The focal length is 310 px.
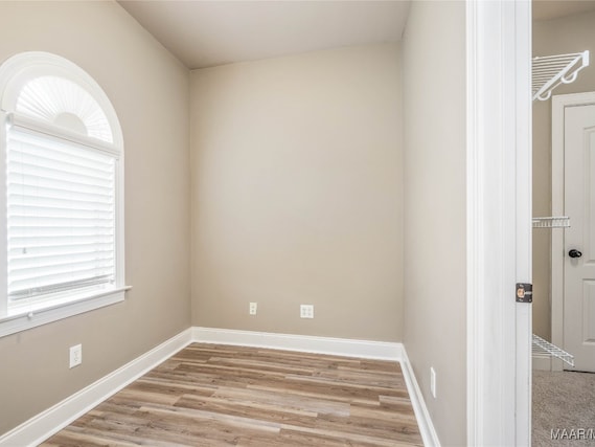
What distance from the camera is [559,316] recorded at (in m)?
2.52

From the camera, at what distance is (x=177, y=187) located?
2.92m

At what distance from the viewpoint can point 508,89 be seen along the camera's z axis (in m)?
1.05

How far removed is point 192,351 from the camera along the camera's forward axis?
2896 mm

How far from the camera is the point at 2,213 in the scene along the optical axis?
4.82 feet

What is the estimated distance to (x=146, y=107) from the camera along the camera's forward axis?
2.51m

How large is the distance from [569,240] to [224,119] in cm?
315

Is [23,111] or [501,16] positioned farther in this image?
[23,111]

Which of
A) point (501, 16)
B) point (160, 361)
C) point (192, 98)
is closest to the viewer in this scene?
point (501, 16)

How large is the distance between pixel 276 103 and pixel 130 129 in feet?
4.38

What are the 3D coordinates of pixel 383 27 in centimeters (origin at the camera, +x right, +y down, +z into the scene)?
(70, -161, 256)

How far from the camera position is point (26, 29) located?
1.60 m

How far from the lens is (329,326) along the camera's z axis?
2895 millimetres

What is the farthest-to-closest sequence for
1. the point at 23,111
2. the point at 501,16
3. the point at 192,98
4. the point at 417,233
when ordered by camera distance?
the point at 192,98 > the point at 417,233 > the point at 23,111 > the point at 501,16

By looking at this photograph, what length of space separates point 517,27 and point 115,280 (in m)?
2.58

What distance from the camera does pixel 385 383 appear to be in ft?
7.74

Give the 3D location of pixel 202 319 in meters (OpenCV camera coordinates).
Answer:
(-0.99, 1.00, 3.14)

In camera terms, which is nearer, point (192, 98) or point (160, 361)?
point (160, 361)

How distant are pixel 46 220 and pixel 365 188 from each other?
2359mm

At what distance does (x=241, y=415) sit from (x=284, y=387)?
1.38ft

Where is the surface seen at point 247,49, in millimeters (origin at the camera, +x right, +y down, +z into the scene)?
(-468, -1599, 2813)

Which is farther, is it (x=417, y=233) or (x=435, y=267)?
(x=417, y=233)

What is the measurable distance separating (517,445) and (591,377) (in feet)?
6.63
